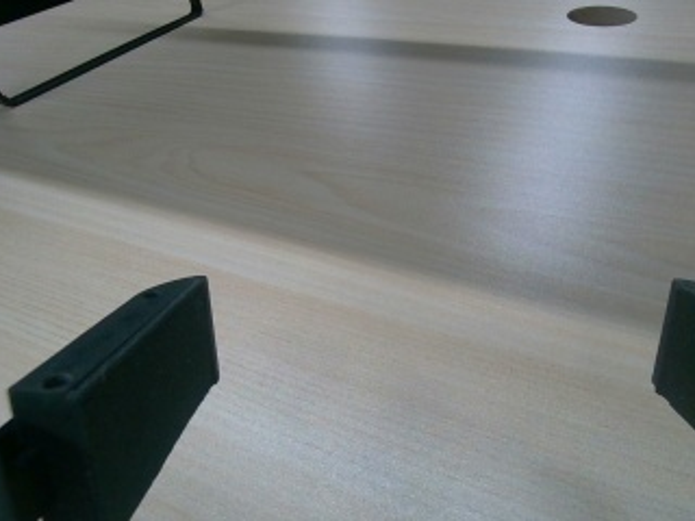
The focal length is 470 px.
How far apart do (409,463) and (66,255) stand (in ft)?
0.729

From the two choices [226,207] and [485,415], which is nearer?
[485,415]

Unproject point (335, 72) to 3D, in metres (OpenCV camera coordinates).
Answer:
(-0.010, -0.169, 0.427)

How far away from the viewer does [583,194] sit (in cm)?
26.1

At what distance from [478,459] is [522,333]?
0.199 feet

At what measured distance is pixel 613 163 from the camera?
280mm

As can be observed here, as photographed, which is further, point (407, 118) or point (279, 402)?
point (407, 118)

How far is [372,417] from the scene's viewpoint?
0.581 ft

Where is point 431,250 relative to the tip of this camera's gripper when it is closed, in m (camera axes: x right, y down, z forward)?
(0.025, -0.012, 0.132)

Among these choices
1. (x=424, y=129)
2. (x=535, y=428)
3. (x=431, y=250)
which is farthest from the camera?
(x=424, y=129)

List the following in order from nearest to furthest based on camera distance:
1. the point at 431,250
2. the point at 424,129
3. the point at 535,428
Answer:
the point at 535,428 → the point at 431,250 → the point at 424,129

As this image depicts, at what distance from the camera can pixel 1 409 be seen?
203 mm

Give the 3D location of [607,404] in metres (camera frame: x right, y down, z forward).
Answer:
(0.096, 0.053, 0.166)

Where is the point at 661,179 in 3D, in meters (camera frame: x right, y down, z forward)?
(0.186, -0.048, 0.263)

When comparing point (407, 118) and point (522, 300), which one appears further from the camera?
point (407, 118)

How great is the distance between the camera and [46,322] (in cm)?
23.6

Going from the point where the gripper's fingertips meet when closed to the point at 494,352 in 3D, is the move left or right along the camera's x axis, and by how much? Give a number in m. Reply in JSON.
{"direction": "right", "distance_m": 0.042}

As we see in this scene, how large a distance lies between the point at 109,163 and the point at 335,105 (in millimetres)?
171

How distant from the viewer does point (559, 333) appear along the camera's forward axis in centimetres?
19.4

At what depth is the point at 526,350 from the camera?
0.621 feet

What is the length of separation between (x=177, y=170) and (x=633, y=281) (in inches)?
11.28

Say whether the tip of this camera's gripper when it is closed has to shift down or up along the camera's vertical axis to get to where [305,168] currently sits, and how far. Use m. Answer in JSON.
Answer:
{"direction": "up", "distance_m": 0.068}

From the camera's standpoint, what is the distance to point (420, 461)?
6.38 inches

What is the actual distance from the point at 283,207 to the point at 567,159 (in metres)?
0.181

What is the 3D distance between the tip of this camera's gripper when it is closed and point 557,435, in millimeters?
93

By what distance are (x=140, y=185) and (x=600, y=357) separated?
0.290 m

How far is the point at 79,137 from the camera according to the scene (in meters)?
0.382
